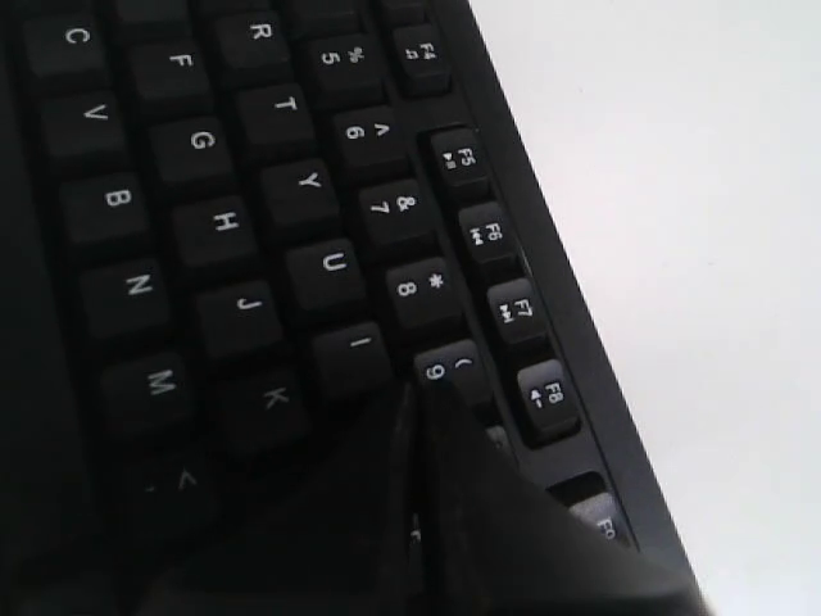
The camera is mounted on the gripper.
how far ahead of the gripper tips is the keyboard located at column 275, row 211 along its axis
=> 30 mm.
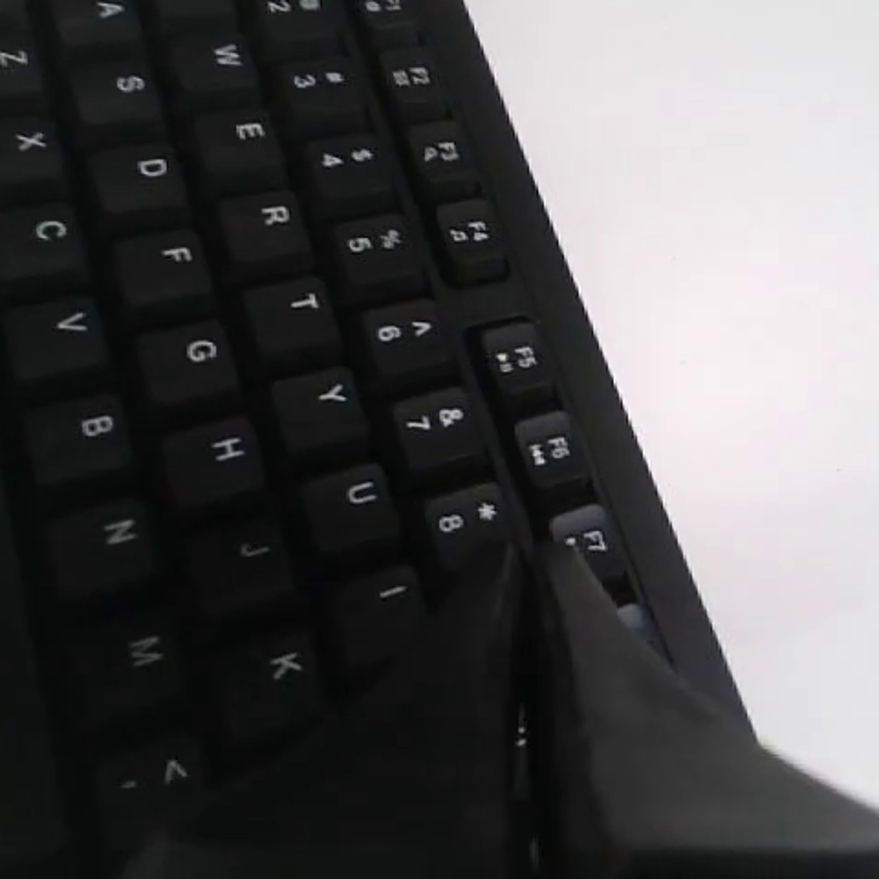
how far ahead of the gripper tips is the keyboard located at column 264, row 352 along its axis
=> 54 mm.
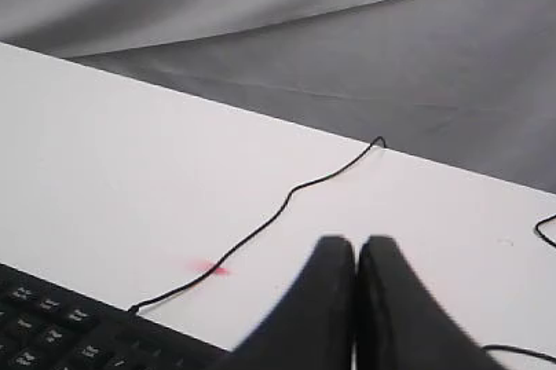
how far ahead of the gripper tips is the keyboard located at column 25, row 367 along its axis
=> 182 mm.
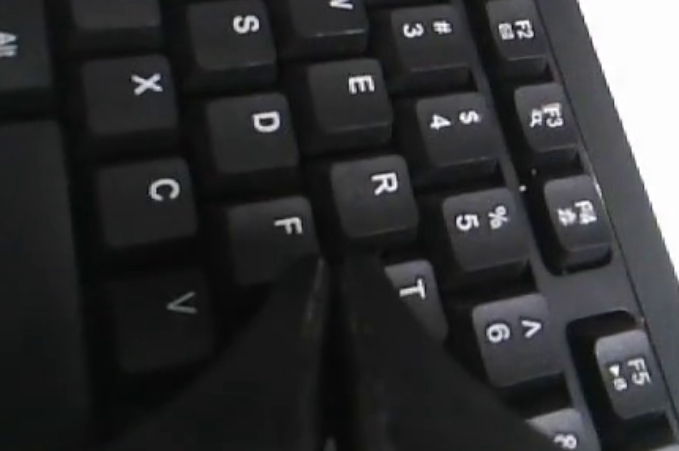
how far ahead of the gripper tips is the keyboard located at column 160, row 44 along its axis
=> 36 mm.
